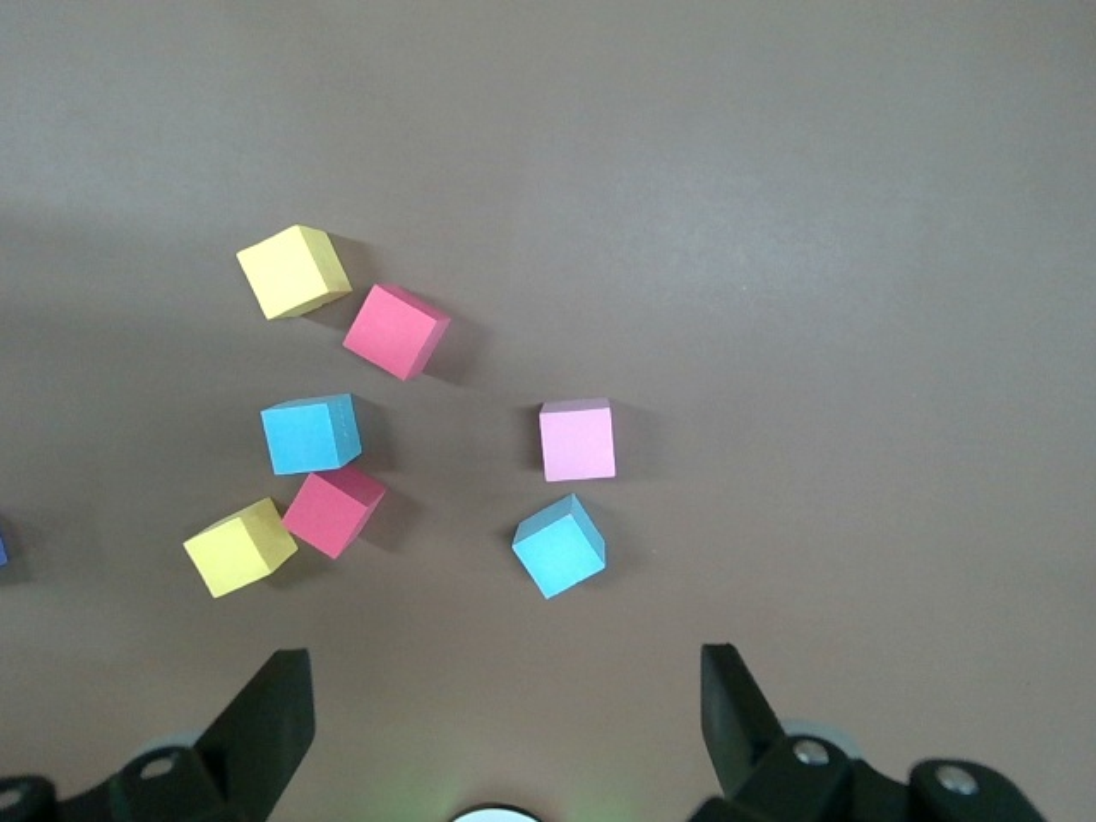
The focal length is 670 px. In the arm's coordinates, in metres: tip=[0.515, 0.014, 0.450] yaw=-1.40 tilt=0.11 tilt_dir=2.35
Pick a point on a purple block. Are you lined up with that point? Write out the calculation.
Purple block: pixel (576, 427)
Spot straight below the gripper: (578, 391)
Error right in the picture: about 0.001 m
Error up in the picture: about -0.023 m
Picture right, in the arm's axes = (cos(yaw), sin(yaw)) = (cos(-1.40), sin(-1.40)) = (0.170, -0.985)
Picture up, in the arm's axes = (-sin(yaw), cos(yaw)) = (0.985, 0.170)
Move = error right * picture right + error up * picture up = 0.001 * (0.170, -0.985) + (-0.023) * (0.985, 0.170) = (-0.022, -0.005) m
Target = tip + move = (0.515, 0.014) + (-0.022, -0.005) = (0.493, 0.009) m
Length of the move = sqrt((-0.022)^2 + (-0.005)^2) = 0.023 m
Lined up (within 0.02 m)? 0.023 >= 0.02, so no
